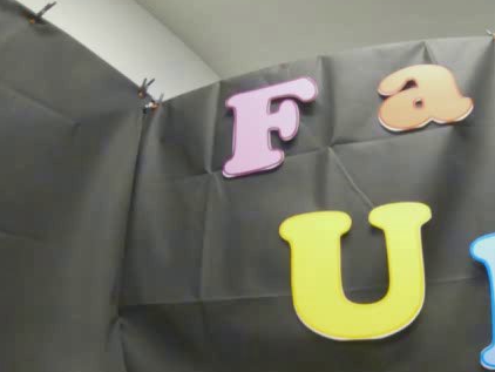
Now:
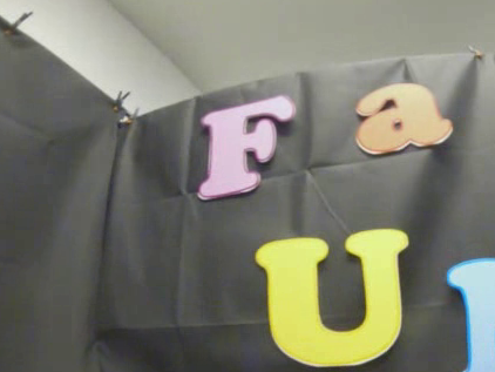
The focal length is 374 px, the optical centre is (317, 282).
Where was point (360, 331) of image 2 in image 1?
[383, 304]
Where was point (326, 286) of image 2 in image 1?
[349, 259]
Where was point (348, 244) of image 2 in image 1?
[372, 217]
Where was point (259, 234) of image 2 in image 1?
[283, 208]
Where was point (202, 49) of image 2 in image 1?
[222, 38]
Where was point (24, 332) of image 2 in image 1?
[46, 306]
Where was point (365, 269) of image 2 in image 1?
[388, 241]
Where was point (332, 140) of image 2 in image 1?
[354, 118]
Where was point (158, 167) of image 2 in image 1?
[184, 147]
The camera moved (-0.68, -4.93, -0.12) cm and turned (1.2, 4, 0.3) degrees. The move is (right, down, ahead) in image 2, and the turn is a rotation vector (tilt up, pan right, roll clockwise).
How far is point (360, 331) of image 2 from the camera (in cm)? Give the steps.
Match in image 1: (383, 304)
Lens distortion: too large to triangulate
Estimated depth ≈ 77.9 cm
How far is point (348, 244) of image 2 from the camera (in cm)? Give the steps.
Match in image 1: (372, 217)
Lens distortion: too large to triangulate
Estimated depth ≈ 82.2 cm
